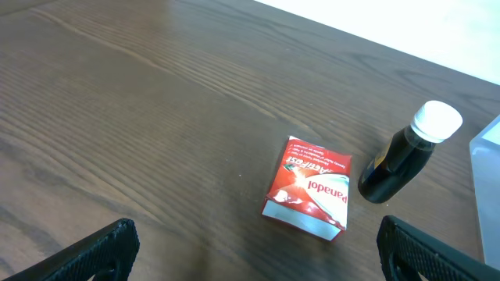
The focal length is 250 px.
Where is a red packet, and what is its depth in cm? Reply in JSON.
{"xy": [308, 195], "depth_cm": 22.2}
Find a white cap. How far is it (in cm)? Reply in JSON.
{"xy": [436, 122], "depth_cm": 19.7}
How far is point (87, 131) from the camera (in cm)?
27.3
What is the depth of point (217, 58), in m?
0.404
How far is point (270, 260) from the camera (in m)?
0.213
